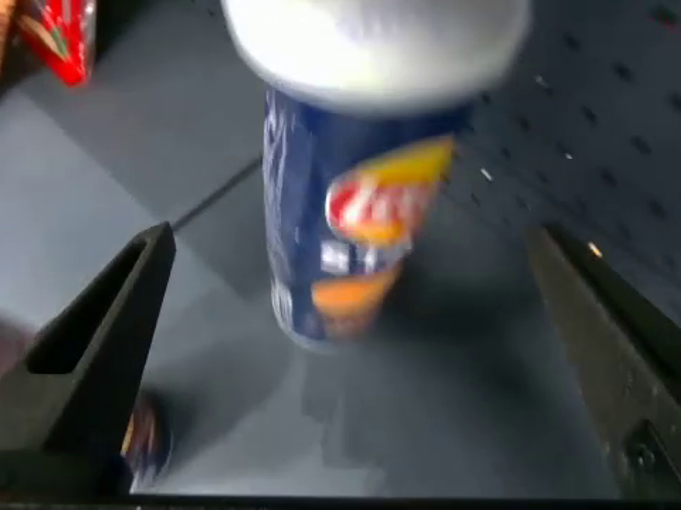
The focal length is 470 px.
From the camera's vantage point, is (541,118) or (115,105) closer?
(541,118)

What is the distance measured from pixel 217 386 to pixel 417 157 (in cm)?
19.9

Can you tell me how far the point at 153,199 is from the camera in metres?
0.314

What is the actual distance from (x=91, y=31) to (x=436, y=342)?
0.330 meters

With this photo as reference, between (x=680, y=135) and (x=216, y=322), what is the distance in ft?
0.821

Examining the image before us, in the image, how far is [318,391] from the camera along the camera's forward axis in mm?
260

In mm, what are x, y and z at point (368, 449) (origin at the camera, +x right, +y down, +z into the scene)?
(14, 104, 248)

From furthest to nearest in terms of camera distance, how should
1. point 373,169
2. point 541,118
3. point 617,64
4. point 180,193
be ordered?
point 180,193, point 541,118, point 617,64, point 373,169

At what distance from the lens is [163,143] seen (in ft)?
1.106

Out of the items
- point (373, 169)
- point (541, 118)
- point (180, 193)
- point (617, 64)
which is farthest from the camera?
point (180, 193)

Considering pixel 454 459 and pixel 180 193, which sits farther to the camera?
pixel 180 193

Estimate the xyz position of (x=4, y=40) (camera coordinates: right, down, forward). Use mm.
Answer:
(-234, -150, 312)

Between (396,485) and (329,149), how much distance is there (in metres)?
0.202

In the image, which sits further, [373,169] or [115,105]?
[115,105]

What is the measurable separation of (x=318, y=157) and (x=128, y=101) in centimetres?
31.1

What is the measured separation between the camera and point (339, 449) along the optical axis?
246 mm

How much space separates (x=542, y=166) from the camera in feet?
0.893

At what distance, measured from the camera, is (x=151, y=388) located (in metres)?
0.253

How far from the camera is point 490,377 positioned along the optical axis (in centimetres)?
27.2

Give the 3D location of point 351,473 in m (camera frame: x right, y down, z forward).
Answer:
(0.005, 0.114, 0.241)

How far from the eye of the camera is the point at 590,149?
0.247 metres

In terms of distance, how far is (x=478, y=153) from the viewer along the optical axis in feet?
0.969

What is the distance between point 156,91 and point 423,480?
0.332m
